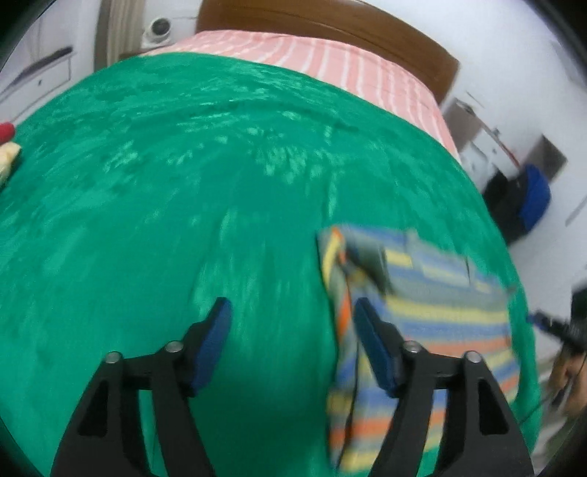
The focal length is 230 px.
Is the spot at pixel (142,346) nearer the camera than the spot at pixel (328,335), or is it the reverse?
Looks like the spot at pixel (142,346).

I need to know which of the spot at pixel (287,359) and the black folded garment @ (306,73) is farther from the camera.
I don't see a black folded garment.

